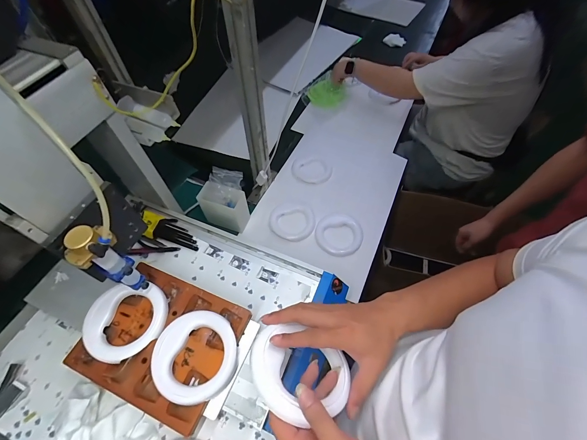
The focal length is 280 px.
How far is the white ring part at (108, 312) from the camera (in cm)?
47.9
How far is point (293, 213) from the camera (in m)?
0.83
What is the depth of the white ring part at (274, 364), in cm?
35.2
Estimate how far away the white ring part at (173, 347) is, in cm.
45.3
